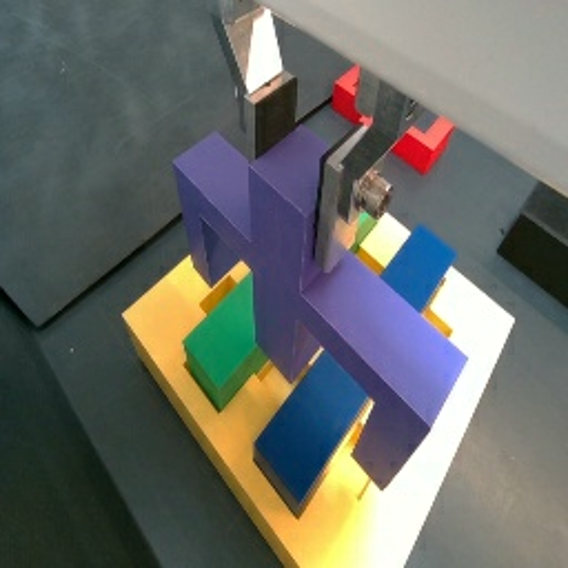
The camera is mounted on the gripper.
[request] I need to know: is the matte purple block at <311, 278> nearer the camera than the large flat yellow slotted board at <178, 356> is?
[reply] Yes
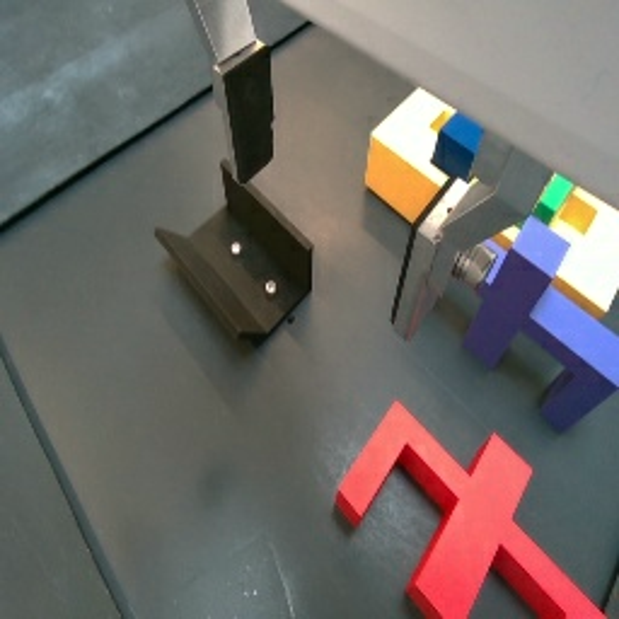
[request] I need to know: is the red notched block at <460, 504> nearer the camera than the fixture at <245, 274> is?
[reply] Yes
